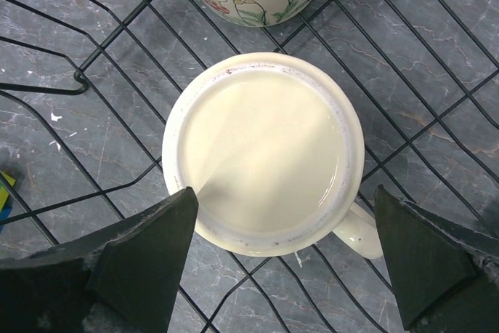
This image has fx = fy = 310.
How much lateral travel brings the tool tip in line with the cream ceramic mug at pixel <264, 138>?
Left by 1.0 centimetres
How much reach is still needed along the approach axis to get level with the cream ceramic mug at pixel <264, 138>?
2.4 centimetres
